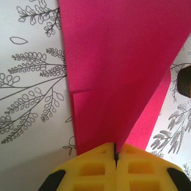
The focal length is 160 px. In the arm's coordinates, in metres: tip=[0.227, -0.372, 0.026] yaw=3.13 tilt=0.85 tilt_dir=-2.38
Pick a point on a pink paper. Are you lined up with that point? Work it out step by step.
Pink paper: at (120, 53)
Going straight down, the gripper lands at: (104, 147)
Error right in the picture ≈ 0.006 m
Error up in the picture ≈ 0.059 m
Picture right, in the arm's axes = (cos(yaw), sin(yaw)) = (cos(3.13), sin(3.13)) = (-1.000, 0.012)
Picture up, in the arm's axes = (-sin(yaw), cos(yaw)) = (-0.012, -1.000)
Move = error right × picture right + error up × picture up = 0.006 × (-1.000, 0.012) + 0.059 × (-0.012, -1.000) = (-0.007, -0.059) m
New position = tip + move = (0.227, -0.372) + (-0.007, -0.059) = (0.220, -0.431) m
Length of the move = √((-0.007)² + (-0.059)²) = 0.059 m
Lined up (within 0.02 m)? 0.059 ≥ 0.02, so no
